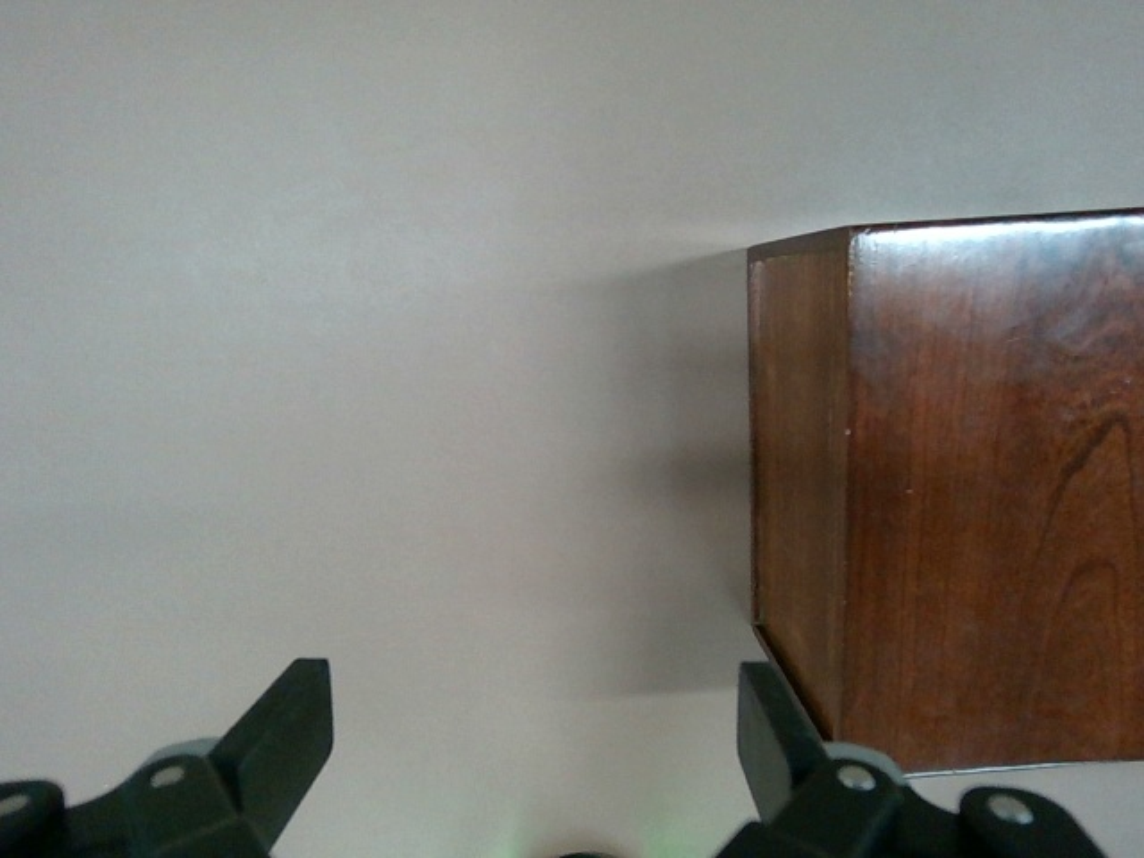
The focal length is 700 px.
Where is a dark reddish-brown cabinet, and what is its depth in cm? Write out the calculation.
Pixel: (966, 501)
Edge pixels: (945, 224), (951, 768)
Size in the image = √((951 - 945)² + (768 - 224)²) = 544 px
True size ≈ 33.7 cm
Distance from the camera = focal length · true size / size in the image = 700 · 33.7 / 544 = 43.4 cm
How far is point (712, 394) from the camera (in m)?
0.607
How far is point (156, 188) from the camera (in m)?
0.561
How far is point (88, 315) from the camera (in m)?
0.581
